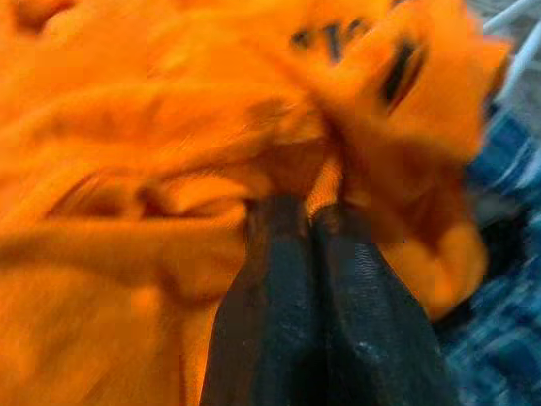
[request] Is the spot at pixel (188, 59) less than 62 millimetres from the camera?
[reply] no
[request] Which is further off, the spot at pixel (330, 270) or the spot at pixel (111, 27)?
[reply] the spot at pixel (111, 27)
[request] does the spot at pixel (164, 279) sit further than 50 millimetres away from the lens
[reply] yes
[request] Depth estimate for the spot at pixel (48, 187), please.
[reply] 83 millimetres
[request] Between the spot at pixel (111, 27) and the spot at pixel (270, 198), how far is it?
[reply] 60 millimetres
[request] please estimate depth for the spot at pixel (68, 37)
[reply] 101 millimetres
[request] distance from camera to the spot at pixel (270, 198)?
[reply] 92 millimetres
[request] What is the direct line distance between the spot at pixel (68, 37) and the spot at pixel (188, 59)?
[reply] 32 millimetres
